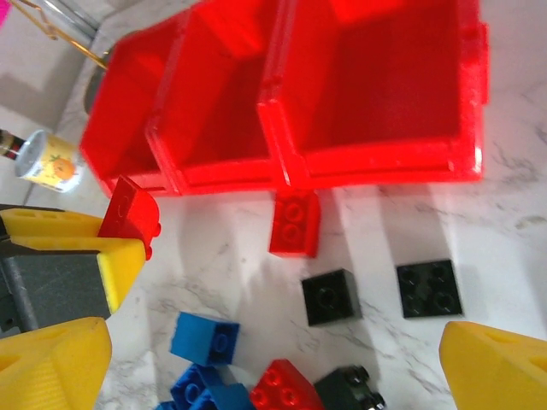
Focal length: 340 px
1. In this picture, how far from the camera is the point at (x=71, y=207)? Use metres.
It's 0.480 m away.
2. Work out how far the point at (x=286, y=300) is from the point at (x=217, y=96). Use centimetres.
Best guess: 21.8 cm.
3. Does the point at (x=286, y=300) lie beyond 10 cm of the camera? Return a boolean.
true
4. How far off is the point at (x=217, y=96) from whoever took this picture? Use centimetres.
I'd say 34.7 cm.
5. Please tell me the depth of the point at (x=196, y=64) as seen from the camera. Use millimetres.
It's 321 mm away.
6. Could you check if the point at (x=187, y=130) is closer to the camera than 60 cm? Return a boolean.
true
